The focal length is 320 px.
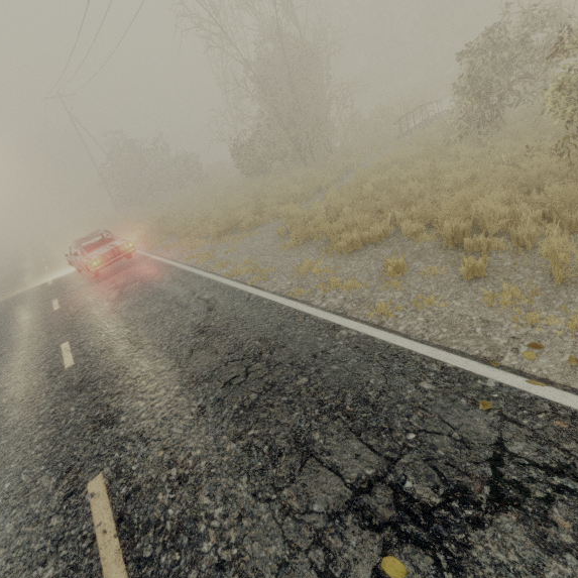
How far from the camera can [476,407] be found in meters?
3.03

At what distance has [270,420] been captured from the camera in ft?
11.7

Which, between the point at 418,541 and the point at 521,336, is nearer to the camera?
the point at 418,541

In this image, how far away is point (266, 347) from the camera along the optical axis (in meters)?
4.80

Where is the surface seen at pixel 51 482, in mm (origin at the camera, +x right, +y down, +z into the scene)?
(-2840, 2317, 3734)

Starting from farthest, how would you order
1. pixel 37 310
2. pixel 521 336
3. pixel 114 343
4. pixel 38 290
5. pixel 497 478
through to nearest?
pixel 38 290 > pixel 37 310 > pixel 114 343 > pixel 521 336 > pixel 497 478

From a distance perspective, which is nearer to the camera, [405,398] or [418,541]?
[418,541]

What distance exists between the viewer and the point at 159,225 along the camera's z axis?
17551mm

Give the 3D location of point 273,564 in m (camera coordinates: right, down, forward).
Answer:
(-0.12, 2.03, 2.37)

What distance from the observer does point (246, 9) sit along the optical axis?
57.4 ft

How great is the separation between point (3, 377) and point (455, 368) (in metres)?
8.82

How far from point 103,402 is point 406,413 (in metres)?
4.32

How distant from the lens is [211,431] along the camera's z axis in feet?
12.0

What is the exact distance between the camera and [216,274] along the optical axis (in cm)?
842

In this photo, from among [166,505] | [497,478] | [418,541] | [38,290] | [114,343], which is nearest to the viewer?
[418,541]

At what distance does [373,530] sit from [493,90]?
12379 mm

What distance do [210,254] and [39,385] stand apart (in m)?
5.73

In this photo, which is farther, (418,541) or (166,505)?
(166,505)

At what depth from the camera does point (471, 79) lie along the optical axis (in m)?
10.2

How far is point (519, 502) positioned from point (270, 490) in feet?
6.15

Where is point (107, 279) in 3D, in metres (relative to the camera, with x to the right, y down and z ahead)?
(-6.51, -0.32, 11.27)

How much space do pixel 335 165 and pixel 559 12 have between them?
8623 millimetres

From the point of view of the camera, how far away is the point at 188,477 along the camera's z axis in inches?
127
